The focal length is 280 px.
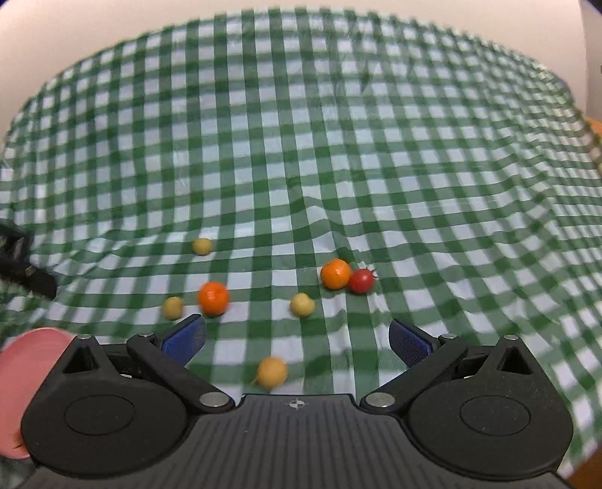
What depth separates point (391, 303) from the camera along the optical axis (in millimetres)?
317

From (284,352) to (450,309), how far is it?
0.20m

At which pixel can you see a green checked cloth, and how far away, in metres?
(339, 132), 0.510 metres

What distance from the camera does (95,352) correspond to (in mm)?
67

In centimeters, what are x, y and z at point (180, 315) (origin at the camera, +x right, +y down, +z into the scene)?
(-14.3, 7.9, 32.0)

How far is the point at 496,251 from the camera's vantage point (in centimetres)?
34.6

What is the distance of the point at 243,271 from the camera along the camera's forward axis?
0.38m

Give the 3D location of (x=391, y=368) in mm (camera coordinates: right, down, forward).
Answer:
(90, 111, 240)

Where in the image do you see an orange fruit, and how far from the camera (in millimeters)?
(213, 298), 311 millimeters

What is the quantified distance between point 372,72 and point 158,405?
65.4 centimetres

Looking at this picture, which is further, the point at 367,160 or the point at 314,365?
the point at 367,160

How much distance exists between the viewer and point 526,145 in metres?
0.47

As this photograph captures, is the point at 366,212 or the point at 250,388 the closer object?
the point at 250,388

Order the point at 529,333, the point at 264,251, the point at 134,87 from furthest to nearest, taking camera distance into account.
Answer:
the point at 134,87, the point at 264,251, the point at 529,333

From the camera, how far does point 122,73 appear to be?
438 millimetres

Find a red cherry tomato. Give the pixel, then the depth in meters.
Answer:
[361,280], 0.330 meters

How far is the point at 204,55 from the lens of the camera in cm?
46.4

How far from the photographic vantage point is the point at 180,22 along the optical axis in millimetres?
438

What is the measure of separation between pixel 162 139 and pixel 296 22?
0.39 meters

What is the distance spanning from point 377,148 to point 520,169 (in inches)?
12.93
